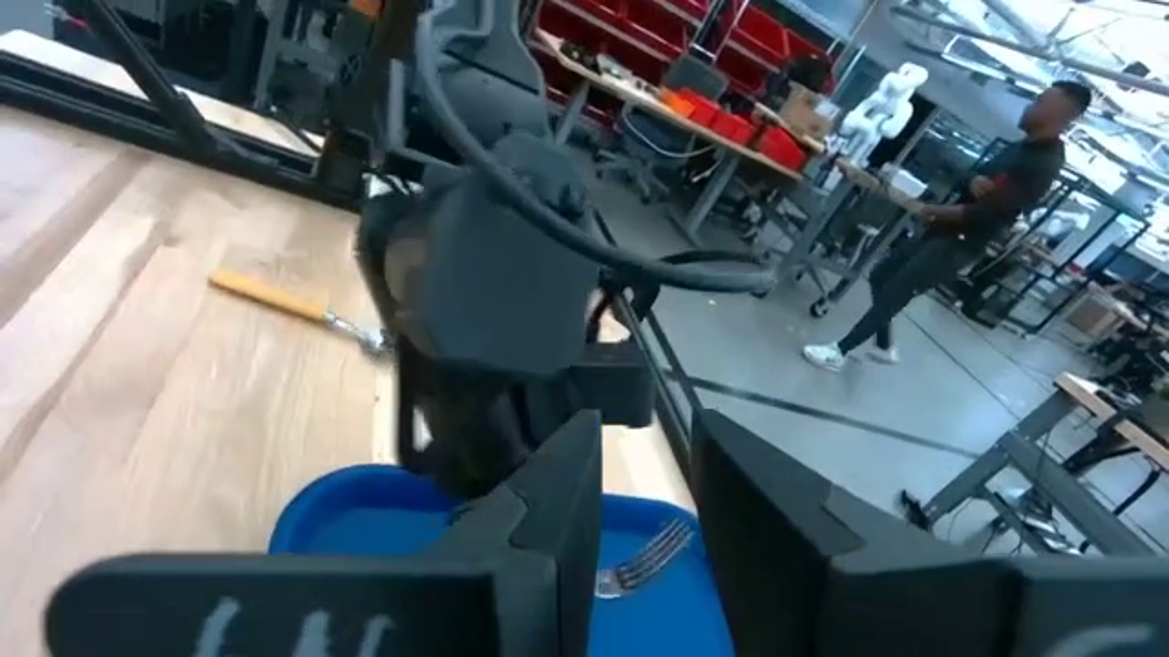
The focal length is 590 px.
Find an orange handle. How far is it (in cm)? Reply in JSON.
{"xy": [229, 281], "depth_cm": 49.2}
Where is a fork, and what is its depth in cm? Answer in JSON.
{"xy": [610, 581], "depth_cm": 43.6}
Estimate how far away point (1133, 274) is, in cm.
472.1
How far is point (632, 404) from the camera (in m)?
0.294
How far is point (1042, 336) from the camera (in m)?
5.154
